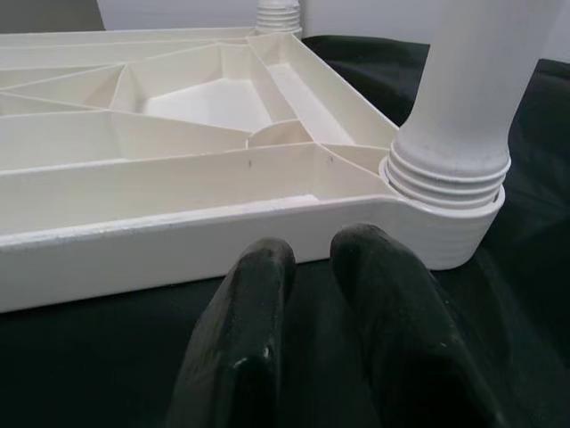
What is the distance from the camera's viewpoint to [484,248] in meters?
0.164

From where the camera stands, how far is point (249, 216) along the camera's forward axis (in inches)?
5.16

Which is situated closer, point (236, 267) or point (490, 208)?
point (236, 267)

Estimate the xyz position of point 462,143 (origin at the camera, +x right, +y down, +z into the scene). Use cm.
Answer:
(6.2, -2.4, 12.6)

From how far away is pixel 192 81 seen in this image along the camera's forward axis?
1.135ft

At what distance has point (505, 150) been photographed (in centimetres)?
13.0

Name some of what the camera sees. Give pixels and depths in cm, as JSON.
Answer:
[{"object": "socket", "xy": [445, 239], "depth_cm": 13.9}]

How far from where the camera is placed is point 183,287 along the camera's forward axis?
0.144m

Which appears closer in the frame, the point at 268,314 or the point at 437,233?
the point at 268,314

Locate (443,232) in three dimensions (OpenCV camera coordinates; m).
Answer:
(0.061, 0.008, 0.137)

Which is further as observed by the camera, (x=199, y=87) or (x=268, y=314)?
(x=199, y=87)

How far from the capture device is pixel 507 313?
0.134 m

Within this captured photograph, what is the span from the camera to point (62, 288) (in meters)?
0.131

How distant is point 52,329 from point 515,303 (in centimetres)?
17.2

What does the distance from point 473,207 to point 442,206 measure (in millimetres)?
12

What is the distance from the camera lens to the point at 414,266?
0.074 meters

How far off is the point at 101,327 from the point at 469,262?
0.493 ft

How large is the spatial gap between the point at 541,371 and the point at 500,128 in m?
0.081
